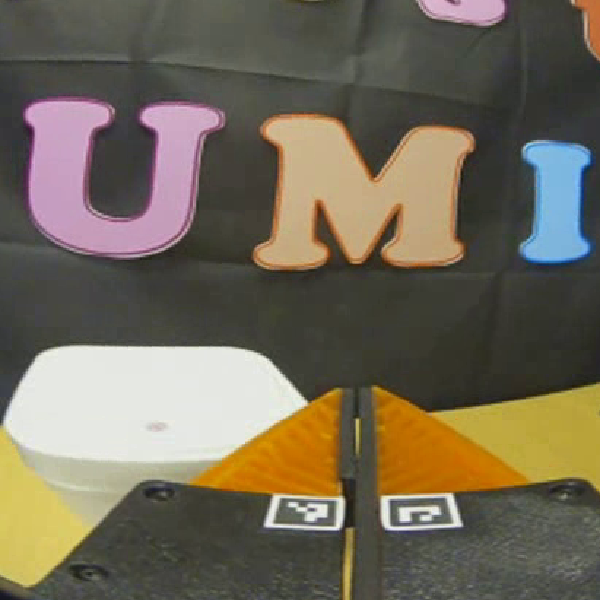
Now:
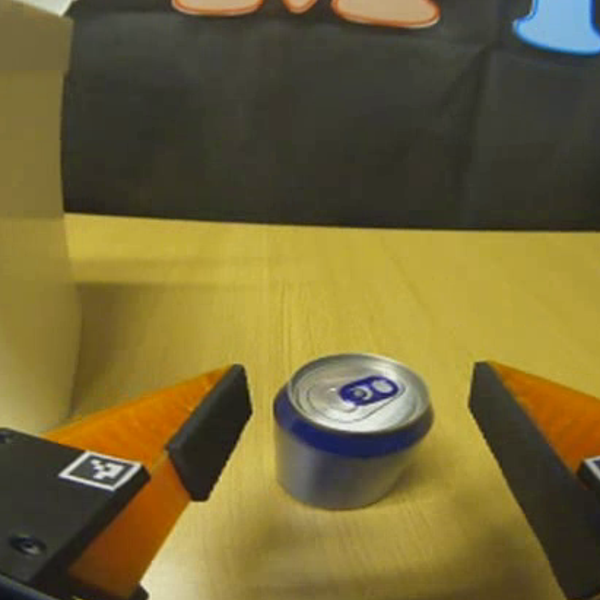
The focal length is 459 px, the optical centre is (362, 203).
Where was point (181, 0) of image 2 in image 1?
[261, 257]
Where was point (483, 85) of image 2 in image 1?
[498, 301]
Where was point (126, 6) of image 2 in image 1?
[209, 256]
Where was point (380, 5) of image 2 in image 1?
[419, 249]
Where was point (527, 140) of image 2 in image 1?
[533, 332]
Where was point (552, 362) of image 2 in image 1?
hidden
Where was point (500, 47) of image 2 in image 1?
[510, 269]
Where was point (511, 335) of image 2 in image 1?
hidden
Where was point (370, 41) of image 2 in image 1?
[412, 277]
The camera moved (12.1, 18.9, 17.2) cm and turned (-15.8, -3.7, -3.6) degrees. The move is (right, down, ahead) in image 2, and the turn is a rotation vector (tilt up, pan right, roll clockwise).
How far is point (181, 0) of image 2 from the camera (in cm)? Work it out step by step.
Same point in image 1: (261, 257)
Lens distortion: too large to triangulate
Estimated depth ≈ 51.6 cm
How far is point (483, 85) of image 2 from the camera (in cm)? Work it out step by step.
Same point in image 1: (498, 301)
Lens distortion: too large to triangulate
Estimated depth ≈ 64.5 cm
